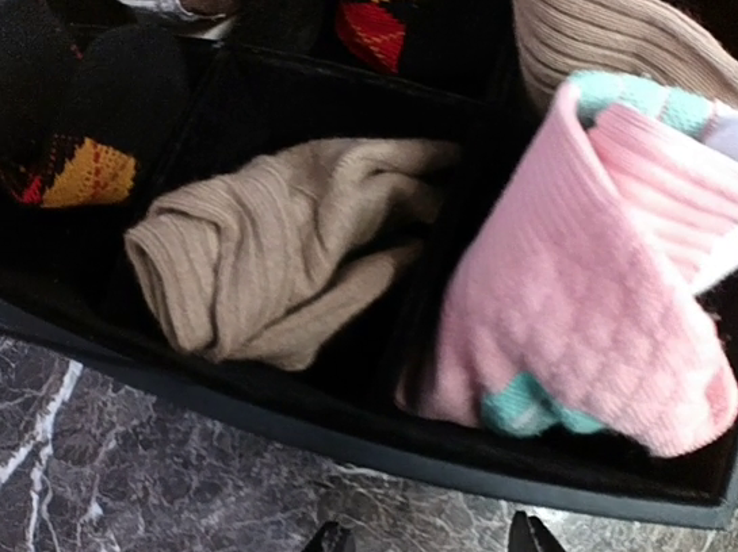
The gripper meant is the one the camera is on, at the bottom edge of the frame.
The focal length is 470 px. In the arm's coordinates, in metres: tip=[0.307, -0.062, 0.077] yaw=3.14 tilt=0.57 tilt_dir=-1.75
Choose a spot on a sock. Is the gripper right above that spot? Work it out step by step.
Sock: pixel (578, 22)
Going straight down, the gripper lands at: (411, 473)
Gap right in the image ≈ 0.036 m
Gap up in the image ≈ 0.117 m
Image right, in the arm's axes = (cos(yaw), sin(yaw)) = (cos(3.14), sin(3.14)) = (-1.000, 0.002)
Image up, in the arm's axes = (-sin(yaw), cos(yaw)) = (-0.002, -1.000)
Move = gap right * image right + gap up * image up = 0.036 * (-1.000, 0.002) + 0.117 * (-0.002, -1.000) = (-0.036, -0.117) m
Goal = tip + move = (0.307, -0.062) + (-0.036, -0.117) = (0.271, -0.179) m
Length of the move = sqrt((-0.036)^2 + (-0.117)^2) = 0.122 m
Lined up (within 0.02 m)? 0.122 >= 0.02, so no
